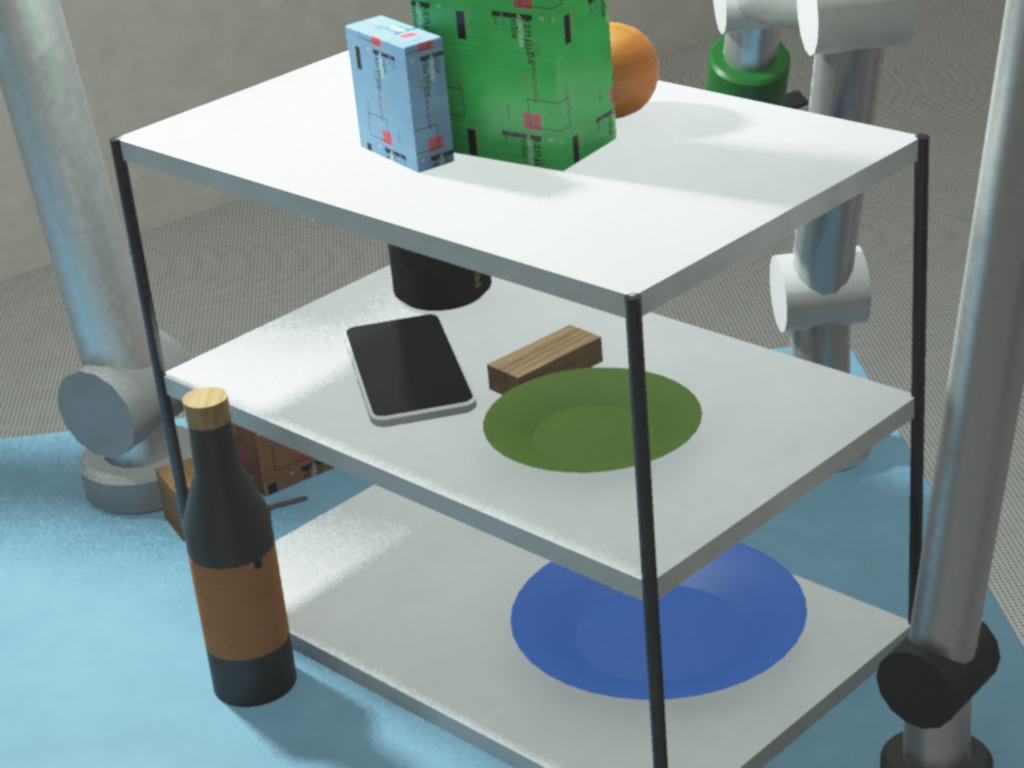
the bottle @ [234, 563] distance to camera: 1.30m
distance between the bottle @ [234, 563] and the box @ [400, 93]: 0.34m
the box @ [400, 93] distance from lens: 1.19m
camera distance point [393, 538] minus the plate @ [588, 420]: 0.24m
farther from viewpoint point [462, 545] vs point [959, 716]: point [462, 545]
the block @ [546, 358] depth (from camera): 1.32m
